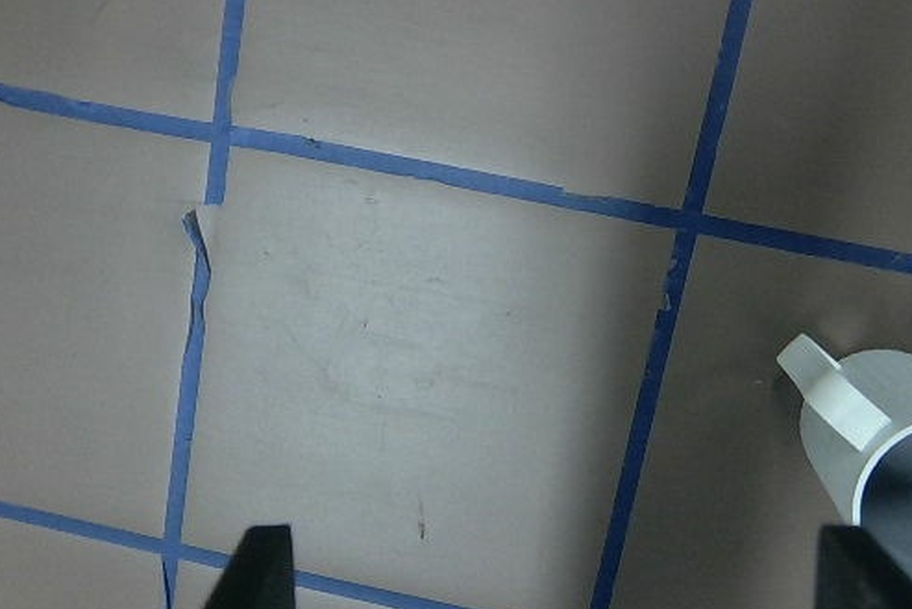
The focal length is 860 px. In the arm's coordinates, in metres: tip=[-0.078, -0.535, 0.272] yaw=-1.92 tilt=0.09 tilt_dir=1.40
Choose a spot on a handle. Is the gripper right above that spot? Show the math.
Handle: at (850, 411)
Where the gripper would land: (560, 279)
Error right in the picture ≈ 0.119 m
Error up in the picture ≈ -0.042 m
Picture right, in the arm's axes = (cos(yaw), sin(yaw)) = (cos(-1.92), sin(-1.92)) = (-0.342, -0.940)
Picture up, in the arm's axes = (-sin(yaw), cos(yaw)) = (0.940, -0.342)
Move = error right · picture right + error up · picture up = 0.119 · (-0.342, -0.940) + (-0.042) · (0.940, -0.342) = (-0.080, -0.097) m
Goal = tip + move = (-0.078, -0.535) + (-0.080, -0.097) = (-0.158, -0.632) m
Distance to move = √((-0.080)² + (-0.097)²) = 0.126 m
Lined up (within 0.02 m)? 0.126 ≥ 0.02, so no
